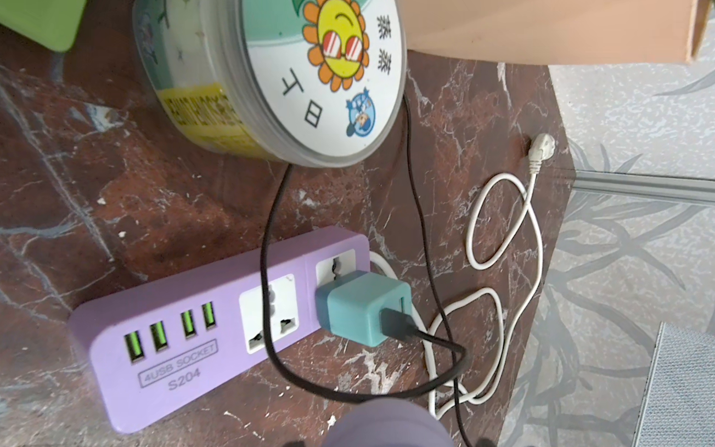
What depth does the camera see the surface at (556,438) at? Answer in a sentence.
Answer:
The estimated depth of the surface at (556,438) from the camera is 0.667 meters.
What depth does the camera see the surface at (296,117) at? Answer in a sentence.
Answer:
The estimated depth of the surface at (296,117) from the camera is 0.132 meters.
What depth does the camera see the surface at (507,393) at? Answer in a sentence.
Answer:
The estimated depth of the surface at (507,393) from the camera is 0.650 meters.
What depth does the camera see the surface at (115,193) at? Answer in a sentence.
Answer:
The estimated depth of the surface at (115,193) from the camera is 0.174 meters.
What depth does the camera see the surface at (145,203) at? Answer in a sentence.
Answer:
The estimated depth of the surface at (145,203) from the camera is 0.183 meters.
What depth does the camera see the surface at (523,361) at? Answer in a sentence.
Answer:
The estimated depth of the surface at (523,361) from the camera is 0.752 meters.
